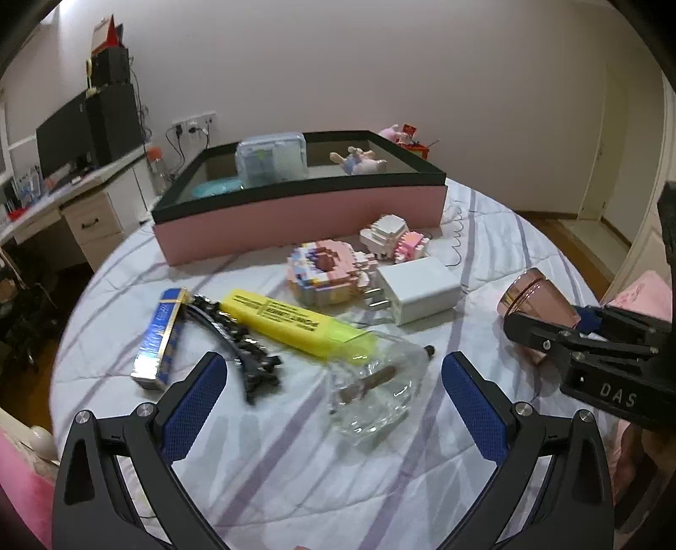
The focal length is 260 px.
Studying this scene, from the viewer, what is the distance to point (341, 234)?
23.8cm

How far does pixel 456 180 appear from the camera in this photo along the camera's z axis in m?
1.53

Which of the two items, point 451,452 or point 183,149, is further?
point 183,149

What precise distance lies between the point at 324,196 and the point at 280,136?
0.227 feet

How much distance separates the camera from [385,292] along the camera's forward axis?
0.557 ft

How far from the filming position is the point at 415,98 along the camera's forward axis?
113.9cm

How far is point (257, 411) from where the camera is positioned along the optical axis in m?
0.12

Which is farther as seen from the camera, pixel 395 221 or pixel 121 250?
pixel 121 250

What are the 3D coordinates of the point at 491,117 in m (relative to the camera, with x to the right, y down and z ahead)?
(1.057, -1.066, 1.238)

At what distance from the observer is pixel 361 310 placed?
17.2 cm

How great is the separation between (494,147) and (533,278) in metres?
1.85

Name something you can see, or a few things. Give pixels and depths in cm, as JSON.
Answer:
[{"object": "yellow highlighter", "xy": [292, 321], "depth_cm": 15.1}]

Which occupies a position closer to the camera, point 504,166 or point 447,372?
point 447,372

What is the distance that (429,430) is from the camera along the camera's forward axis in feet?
0.35

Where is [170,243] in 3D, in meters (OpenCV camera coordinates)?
(-0.145, -0.031, 0.201)

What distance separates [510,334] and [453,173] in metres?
1.68

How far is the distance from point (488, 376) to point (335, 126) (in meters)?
1.37

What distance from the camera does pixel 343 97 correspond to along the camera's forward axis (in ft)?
3.59
